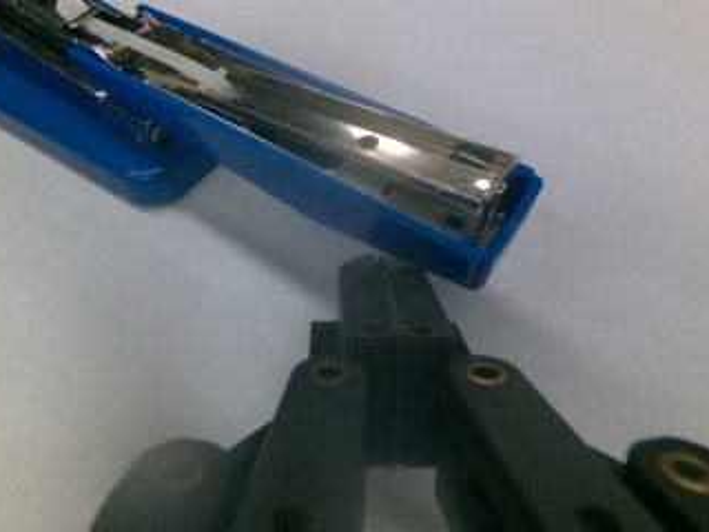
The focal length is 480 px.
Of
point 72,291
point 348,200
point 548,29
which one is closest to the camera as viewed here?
point 348,200

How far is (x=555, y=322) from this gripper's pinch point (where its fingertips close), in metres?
0.044

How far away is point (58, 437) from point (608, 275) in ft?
0.435

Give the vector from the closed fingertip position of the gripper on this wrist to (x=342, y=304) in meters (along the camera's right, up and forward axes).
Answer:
(-0.006, 0.000, -0.029)

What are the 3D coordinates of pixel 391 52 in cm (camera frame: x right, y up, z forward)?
(1.3, 7.4, 16.8)

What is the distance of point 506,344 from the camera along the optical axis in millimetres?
113

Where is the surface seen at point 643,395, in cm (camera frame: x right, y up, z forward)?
(6.3, -2.8, 10.7)

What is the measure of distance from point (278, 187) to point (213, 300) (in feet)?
0.109

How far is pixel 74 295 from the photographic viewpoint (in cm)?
11.6

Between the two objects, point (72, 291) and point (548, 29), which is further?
point (548, 29)

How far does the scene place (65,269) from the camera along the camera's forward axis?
4.70 inches

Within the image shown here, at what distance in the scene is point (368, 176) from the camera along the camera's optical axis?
9.2 centimetres

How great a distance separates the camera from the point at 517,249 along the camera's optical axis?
127 millimetres

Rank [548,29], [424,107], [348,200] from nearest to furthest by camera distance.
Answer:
[348,200] < [424,107] < [548,29]

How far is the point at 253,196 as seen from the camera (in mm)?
133

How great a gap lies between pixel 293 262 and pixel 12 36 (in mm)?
105

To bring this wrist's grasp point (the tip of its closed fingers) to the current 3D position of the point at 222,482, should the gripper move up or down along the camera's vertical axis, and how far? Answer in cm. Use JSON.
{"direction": "down", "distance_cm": 1.8}

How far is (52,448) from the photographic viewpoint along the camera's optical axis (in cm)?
9.8

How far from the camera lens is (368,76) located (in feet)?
0.529

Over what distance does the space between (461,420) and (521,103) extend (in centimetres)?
12.4

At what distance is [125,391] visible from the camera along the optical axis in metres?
0.104

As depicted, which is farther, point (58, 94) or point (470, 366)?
point (58, 94)

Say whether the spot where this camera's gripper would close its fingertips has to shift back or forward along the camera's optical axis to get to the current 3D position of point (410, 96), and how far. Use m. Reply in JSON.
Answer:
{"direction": "forward", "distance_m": 0.044}

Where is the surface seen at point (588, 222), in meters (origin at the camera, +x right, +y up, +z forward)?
(0.063, 0.012, 0.132)

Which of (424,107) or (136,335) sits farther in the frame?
(424,107)

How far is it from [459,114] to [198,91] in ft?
0.270

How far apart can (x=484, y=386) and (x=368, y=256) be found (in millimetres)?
58
